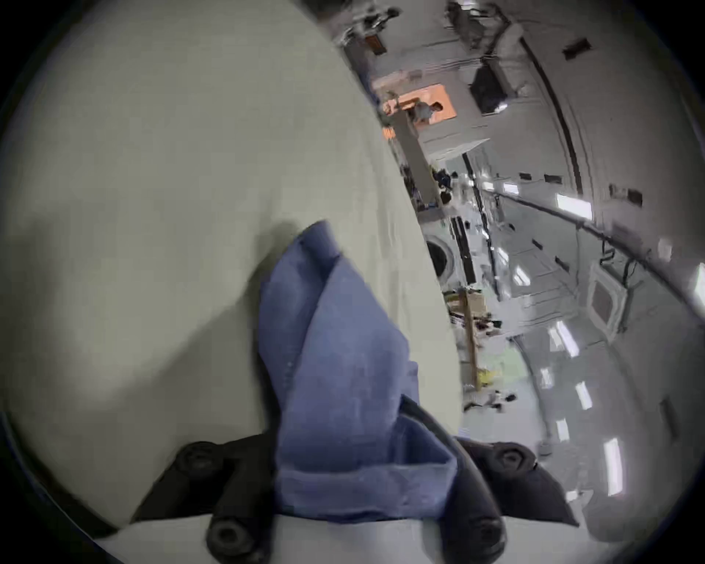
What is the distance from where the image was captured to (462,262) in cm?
145.8

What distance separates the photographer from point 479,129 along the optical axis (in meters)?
4.091

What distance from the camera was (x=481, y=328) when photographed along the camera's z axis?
3.956 metres

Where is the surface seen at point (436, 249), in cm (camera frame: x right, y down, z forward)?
(63.4, -25.1, 150.5)

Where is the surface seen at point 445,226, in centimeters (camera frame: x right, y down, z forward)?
(66.5, -40.4, 138.3)

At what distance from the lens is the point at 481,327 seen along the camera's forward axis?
398.7 cm

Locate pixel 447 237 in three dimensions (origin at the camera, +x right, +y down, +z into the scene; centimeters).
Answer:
(68.9, -33.3, 141.3)

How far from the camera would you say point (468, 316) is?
1633 mm

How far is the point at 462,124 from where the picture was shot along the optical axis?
4179mm

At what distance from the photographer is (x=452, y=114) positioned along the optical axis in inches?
162.29

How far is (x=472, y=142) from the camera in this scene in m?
4.399

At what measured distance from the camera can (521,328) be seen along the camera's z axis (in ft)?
17.807

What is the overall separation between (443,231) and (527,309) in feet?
20.938
